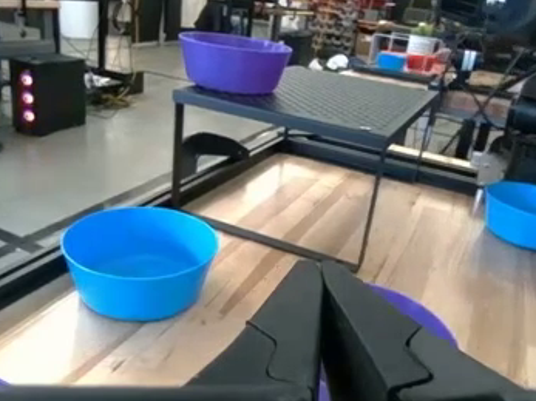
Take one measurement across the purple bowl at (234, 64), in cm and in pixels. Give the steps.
Physical size ≈ 9.7 cm
Opposite edges: (184, 58), (282, 70)
Size in the image = √((282 − 184)² + (70 − 58)²) = 99 px
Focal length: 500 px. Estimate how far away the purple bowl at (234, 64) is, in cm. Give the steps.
Distance from the camera = focal length × physical size ÷ size in the image = 500 × 9.7 ÷ 99 = 49.0 cm
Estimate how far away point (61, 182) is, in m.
2.35
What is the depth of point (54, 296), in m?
0.37
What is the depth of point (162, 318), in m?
0.37
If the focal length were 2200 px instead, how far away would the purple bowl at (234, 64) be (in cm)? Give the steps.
Distance from the camera = focal length × physical size ÷ size in the image = 2200 × 9.7 ÷ 99 = 215.6 cm
